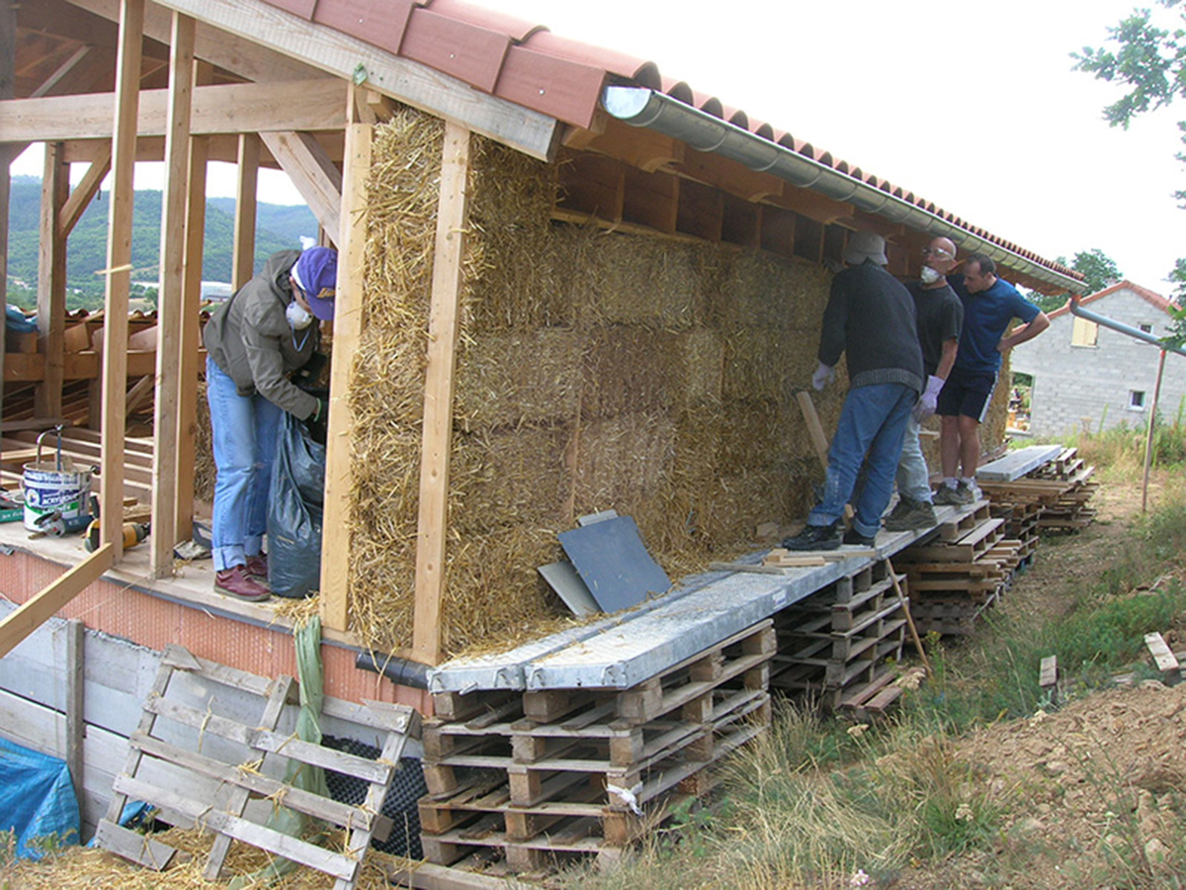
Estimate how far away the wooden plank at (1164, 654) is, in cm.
529.3
